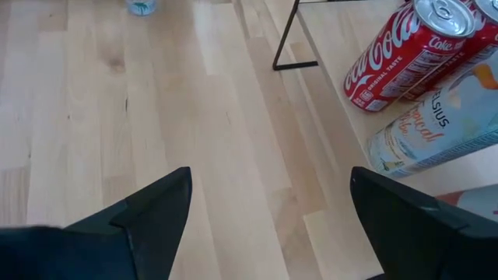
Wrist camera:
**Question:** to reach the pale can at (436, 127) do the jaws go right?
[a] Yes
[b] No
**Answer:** a

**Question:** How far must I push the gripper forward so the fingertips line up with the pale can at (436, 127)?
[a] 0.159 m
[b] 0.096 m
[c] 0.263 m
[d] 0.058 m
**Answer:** b

